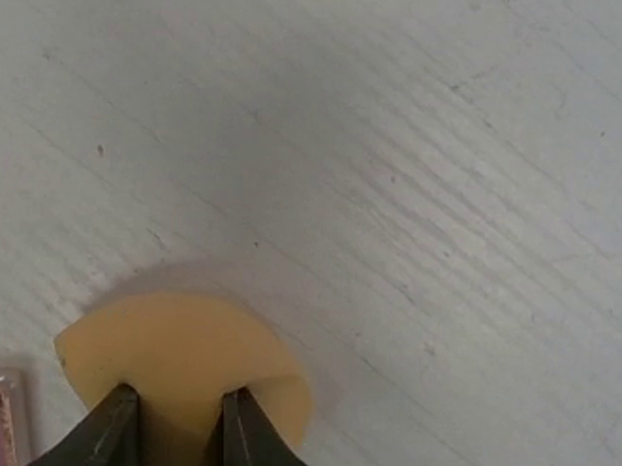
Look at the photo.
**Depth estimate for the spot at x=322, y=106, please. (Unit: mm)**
About 156 millimeters

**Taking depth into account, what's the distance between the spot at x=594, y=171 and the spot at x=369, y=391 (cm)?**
About 6.5 centimeters

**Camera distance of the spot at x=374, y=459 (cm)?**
About 16.7 centimeters

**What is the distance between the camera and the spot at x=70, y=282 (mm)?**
About 158 millimeters

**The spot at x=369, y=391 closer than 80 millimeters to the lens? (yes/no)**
No

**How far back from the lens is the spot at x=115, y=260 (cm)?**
About 15.8 centimeters

